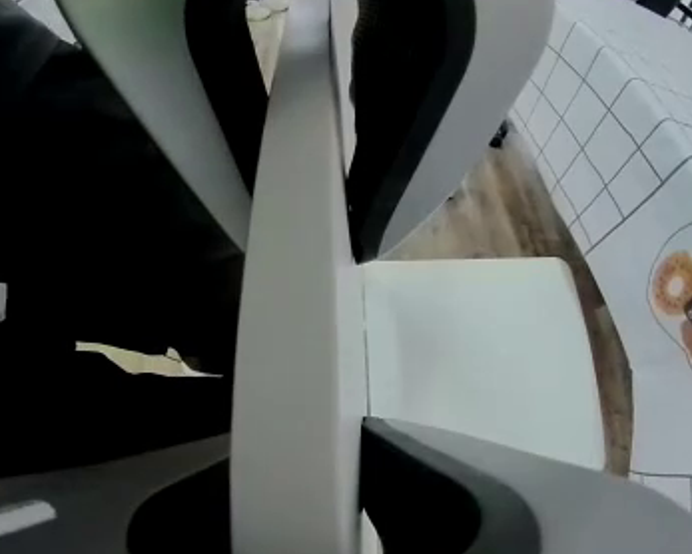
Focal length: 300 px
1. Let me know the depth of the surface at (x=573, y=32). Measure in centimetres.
27.4 cm from the camera.
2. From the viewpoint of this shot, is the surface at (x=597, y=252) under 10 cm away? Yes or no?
No.
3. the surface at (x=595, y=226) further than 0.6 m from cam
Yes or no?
No.
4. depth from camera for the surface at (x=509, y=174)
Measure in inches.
It's roughly 42.7 in from the lens.
